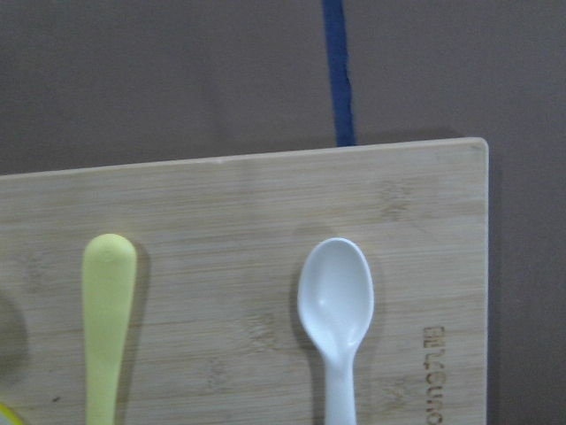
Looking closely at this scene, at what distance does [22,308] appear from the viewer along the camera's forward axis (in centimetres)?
18.7

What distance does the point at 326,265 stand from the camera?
18.0cm

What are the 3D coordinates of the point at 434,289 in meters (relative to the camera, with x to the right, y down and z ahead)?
(0.070, 0.035, 0.190)

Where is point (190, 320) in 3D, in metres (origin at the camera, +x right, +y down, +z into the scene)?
(-0.043, 0.049, 0.189)

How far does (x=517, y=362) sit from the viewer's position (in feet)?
0.695

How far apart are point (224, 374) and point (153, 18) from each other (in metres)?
0.168

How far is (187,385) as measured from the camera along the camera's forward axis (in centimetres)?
19.3

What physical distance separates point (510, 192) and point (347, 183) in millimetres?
84

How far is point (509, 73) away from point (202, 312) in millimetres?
182

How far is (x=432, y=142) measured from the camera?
0.182 metres

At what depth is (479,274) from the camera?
189 mm

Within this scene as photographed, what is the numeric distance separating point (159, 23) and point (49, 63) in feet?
0.178

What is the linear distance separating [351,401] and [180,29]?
186 mm

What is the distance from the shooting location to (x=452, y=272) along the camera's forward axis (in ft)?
0.620

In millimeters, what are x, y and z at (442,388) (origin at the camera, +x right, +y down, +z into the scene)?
(77, 83, 197)

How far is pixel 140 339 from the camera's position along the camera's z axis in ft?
0.623

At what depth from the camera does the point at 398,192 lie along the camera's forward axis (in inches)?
7.23

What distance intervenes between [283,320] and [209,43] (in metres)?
0.132
